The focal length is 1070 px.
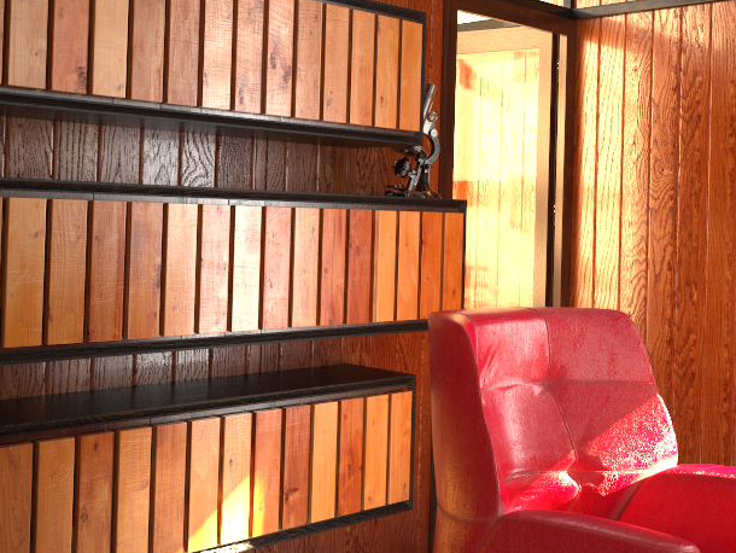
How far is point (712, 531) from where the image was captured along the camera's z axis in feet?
6.95

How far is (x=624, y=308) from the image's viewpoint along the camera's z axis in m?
3.92

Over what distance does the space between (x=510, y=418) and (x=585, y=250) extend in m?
1.93

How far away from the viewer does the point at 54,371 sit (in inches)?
106

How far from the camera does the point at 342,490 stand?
9.63 ft

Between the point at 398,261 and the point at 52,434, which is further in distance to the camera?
the point at 398,261

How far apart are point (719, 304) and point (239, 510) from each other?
1849 mm

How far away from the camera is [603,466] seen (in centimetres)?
225

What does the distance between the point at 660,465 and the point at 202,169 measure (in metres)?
1.45

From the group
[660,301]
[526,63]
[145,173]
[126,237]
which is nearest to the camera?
[126,237]

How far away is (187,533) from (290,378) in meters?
0.56

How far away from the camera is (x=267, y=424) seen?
275cm

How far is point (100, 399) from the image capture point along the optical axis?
2641 mm

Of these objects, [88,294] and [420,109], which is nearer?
[88,294]

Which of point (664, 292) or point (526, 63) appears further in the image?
point (526, 63)

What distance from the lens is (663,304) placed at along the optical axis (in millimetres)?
3802

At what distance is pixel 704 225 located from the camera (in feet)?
12.0

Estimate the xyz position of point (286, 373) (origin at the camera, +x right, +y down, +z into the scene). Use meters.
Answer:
(-0.23, 0.28, 3.11)

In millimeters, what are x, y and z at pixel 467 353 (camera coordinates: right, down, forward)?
(181, 138, 1944)

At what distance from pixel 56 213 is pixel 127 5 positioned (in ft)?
1.62

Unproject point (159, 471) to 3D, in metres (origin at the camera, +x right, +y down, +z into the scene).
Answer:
(-0.48, 0.45, 2.55)

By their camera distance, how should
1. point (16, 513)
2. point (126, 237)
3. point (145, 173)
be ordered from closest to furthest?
point (16, 513)
point (126, 237)
point (145, 173)

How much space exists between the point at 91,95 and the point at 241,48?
41 centimetres
